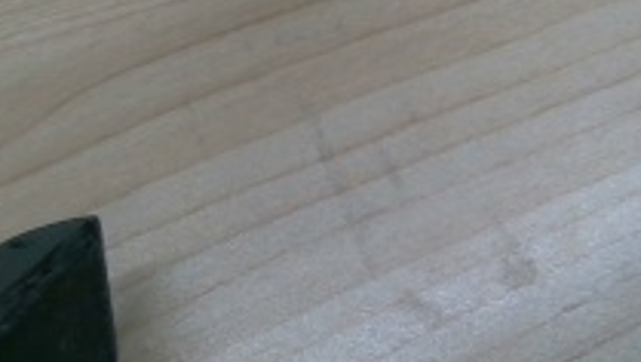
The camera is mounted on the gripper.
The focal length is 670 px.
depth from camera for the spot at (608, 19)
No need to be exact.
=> 12 cm.
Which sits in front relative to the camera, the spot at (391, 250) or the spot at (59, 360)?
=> The spot at (59, 360).
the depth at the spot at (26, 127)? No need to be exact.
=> 12 cm.
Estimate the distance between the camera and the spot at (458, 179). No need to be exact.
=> 11 cm.
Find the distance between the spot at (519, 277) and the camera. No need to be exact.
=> 10 cm.
